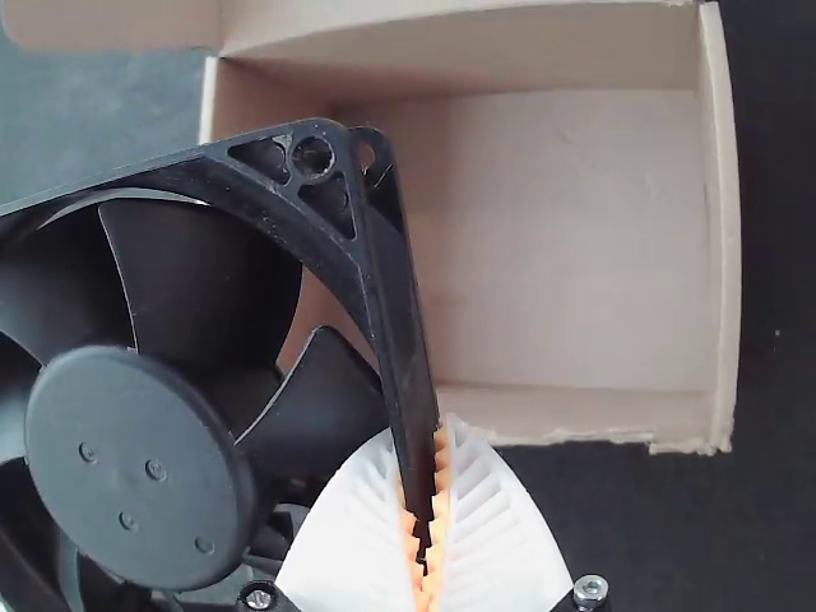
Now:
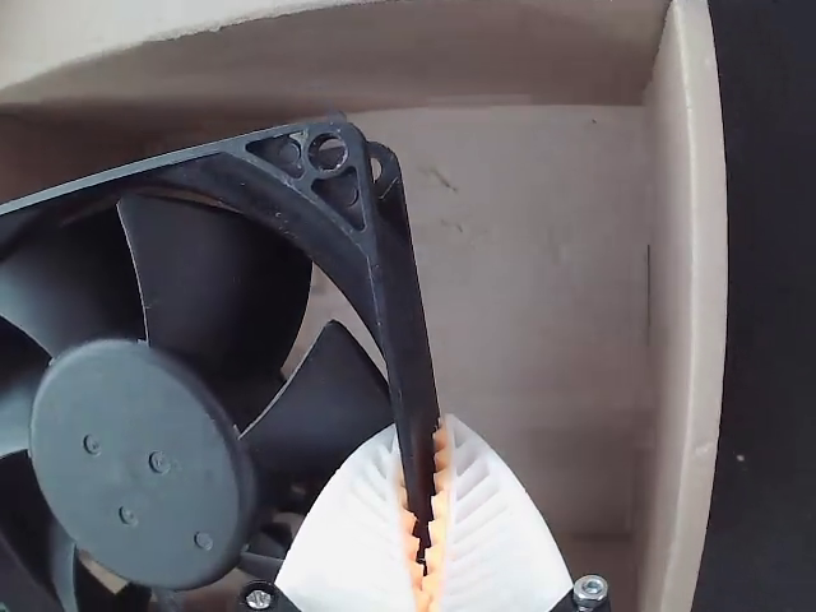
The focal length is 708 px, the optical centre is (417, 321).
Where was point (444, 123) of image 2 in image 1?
[562, 104]
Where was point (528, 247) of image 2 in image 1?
[623, 190]
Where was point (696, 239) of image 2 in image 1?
[720, 137]
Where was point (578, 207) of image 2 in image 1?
[656, 162]
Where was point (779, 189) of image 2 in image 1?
[794, 150]
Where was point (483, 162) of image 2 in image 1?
[591, 132]
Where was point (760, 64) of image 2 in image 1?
[777, 63]
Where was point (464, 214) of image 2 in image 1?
[578, 167]
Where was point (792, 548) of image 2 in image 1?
out of view
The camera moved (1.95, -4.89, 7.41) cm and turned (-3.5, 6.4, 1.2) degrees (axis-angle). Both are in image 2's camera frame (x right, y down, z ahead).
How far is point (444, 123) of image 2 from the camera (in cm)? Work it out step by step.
Same point in image 1: (562, 104)
Lens distortion: too large to triangulate
Depth by eye: about 19.5 cm
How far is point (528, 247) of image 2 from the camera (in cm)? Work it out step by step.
Same point in image 1: (623, 190)
Lens distortion: too large to triangulate
Depth by eye: about 19.3 cm
